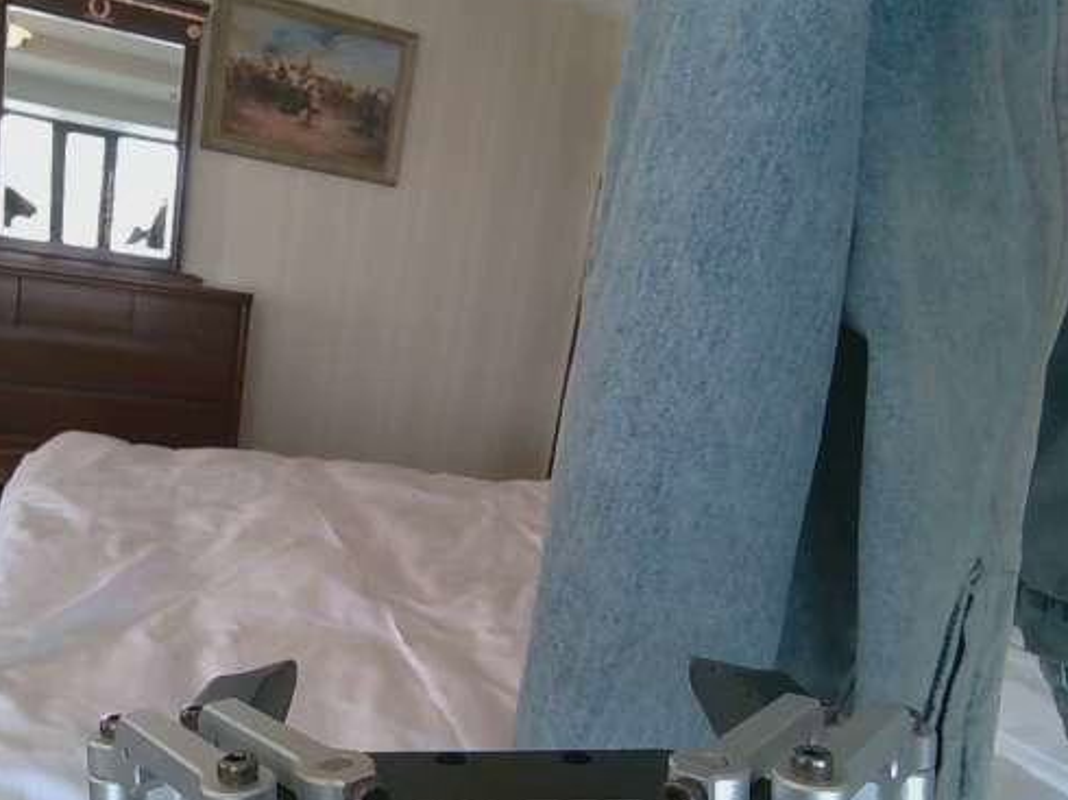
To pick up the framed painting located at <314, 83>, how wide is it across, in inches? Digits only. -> 31.3
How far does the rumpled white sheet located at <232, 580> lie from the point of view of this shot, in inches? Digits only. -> 41.7
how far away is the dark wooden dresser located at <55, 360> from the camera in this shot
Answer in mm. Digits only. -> 2930
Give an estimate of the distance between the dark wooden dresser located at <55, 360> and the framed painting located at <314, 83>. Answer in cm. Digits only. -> 147.2
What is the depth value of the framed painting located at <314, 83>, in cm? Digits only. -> 335.2
